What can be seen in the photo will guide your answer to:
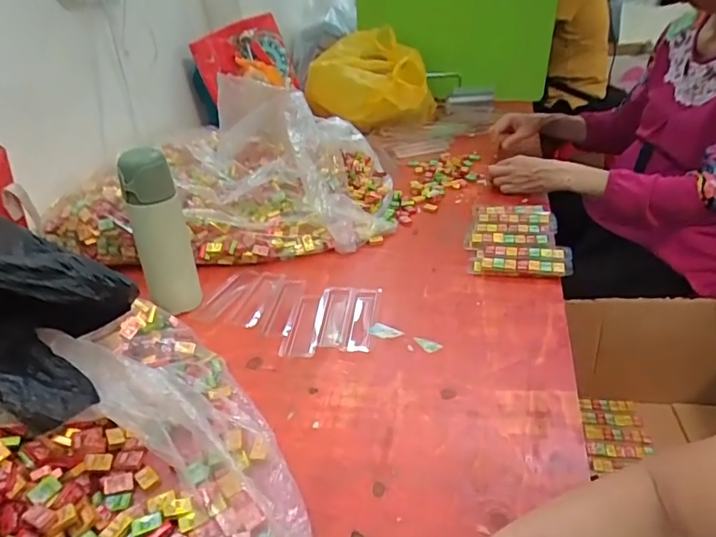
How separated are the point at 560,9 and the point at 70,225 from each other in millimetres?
1570

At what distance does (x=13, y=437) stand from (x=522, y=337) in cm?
57.4

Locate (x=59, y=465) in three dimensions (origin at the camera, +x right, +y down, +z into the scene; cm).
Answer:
(-28.8, 19.0, 48.6)

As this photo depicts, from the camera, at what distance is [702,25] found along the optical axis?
39.15 inches

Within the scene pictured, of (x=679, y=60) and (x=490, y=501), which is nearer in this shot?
(x=490, y=501)

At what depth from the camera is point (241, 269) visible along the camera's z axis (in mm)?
848

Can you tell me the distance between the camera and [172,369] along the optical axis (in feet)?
1.93

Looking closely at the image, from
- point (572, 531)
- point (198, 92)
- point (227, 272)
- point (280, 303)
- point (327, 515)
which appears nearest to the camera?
point (572, 531)

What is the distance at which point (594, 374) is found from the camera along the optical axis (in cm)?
104.5

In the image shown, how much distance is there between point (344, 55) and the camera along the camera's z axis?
1.33 metres

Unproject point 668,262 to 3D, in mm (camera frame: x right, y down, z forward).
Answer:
(606, -12, 985)

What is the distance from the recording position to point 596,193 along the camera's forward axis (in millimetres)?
938

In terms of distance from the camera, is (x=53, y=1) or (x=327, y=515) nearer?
(x=327, y=515)

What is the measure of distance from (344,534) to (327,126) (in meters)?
0.97

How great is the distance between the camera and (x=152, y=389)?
495 mm

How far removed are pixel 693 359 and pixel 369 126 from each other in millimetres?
945

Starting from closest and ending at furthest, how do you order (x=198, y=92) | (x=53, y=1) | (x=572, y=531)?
(x=572, y=531) < (x=53, y=1) < (x=198, y=92)

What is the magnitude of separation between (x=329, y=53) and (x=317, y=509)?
1.16m

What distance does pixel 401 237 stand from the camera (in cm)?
89.8

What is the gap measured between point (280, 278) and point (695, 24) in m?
0.97

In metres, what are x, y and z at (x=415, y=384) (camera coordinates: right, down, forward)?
(0.068, 0.135, 0.588)

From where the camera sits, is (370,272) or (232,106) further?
(232,106)

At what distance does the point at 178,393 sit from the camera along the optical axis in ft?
1.59
